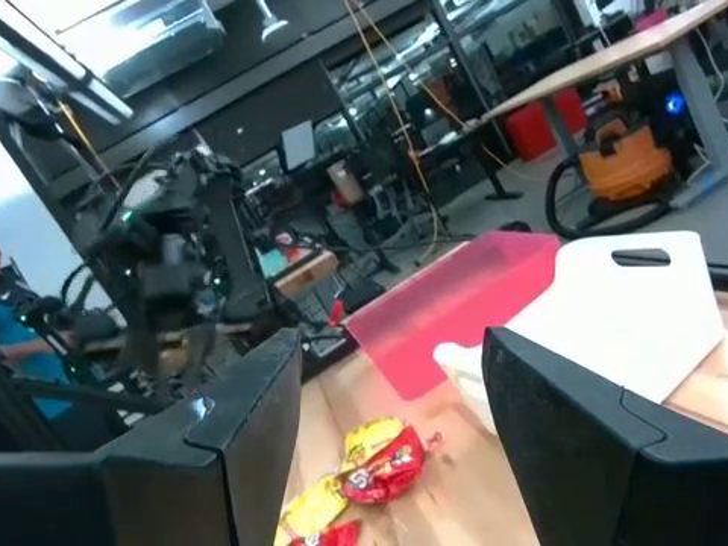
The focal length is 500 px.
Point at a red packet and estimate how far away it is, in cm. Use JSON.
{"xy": [382, 478], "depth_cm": 40.7}
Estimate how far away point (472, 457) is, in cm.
40.2
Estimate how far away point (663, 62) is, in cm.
287.2
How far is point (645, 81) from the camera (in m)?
2.924
